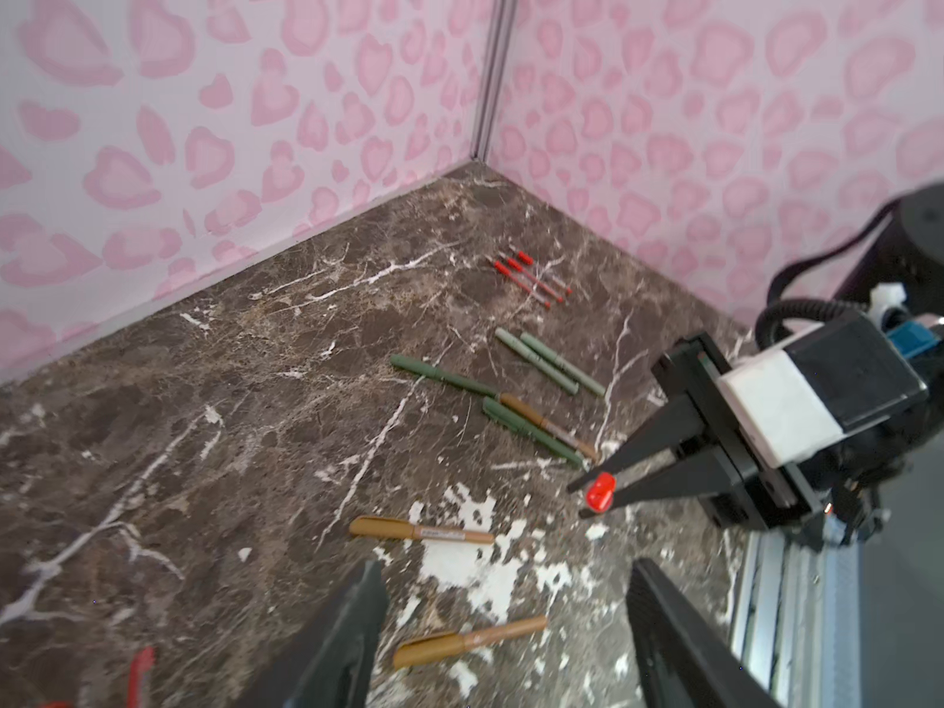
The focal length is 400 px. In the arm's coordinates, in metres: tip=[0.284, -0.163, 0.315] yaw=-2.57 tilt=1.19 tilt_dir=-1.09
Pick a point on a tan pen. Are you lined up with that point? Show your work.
Tan pen: pixel (425, 650)
Where the gripper would land if lowered straight down: (412, 681)
Gap right in the image ≈ 0.007 m
Gap up in the image ≈ 0.018 m
Image right, in the arm's axes = (cos(yaw), sin(yaw)) = (cos(-2.57), sin(-2.57)) = (-0.841, -0.541)
Image up, in the arm's axes = (-sin(yaw), cos(yaw)) = (0.541, -0.841)
Move = gap right · image right + gap up · image up = 0.007 · (-0.841, -0.541) + 0.018 · (0.541, -0.841) = (0.004, -0.019) m
New position = tip + move = (0.284, -0.163) + (0.004, -0.019) = (0.288, -0.182) m
Length of the move = √(0.004² + (-0.019)²) = 0.019 m
Lined up (within 0.02 m)? 0.019 < 0.02, so yes
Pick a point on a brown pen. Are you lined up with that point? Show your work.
Brown pen: pixel (508, 399)
Where the gripper would land if lowered straight down: (412, 681)
Gap right in the image ≈ 0.080 m
Gap up in the image ≈ 0.261 m
Image right, in the arm's axes = (cos(yaw), sin(yaw)) = (cos(-2.57), sin(-2.57)) = (-0.841, -0.541)
Image up, in the arm's axes = (-sin(yaw), cos(yaw)) = (0.541, -0.841)
Move = gap right · image right + gap up · image up = 0.080 · (-0.841, -0.541) + 0.261 · (0.541, -0.841) = (0.074, -0.263) m
New position = tip + move = (0.284, -0.163) + (0.074, -0.263) = (0.358, -0.426) m
Length of the move = √(0.074² + (-0.263)²) = 0.273 m
Lined up (within 0.02 m)? 0.273 ≥ 0.02, so no
